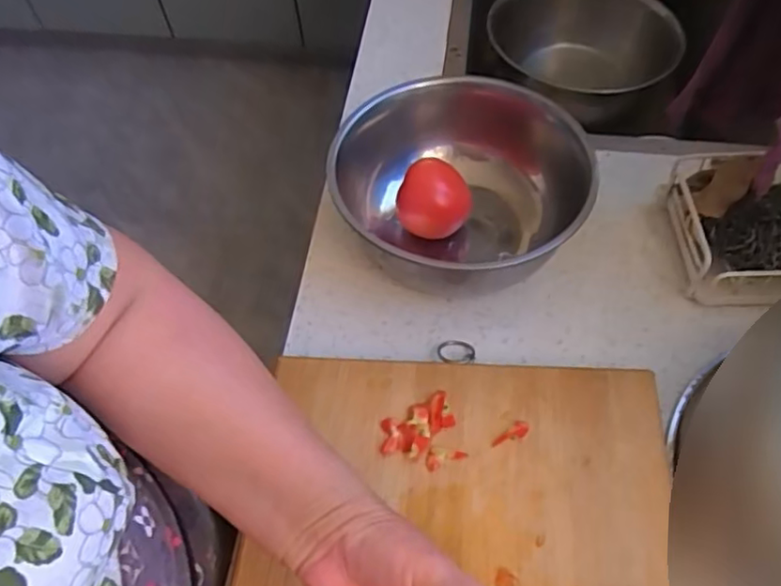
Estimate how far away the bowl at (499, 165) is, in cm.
53.8
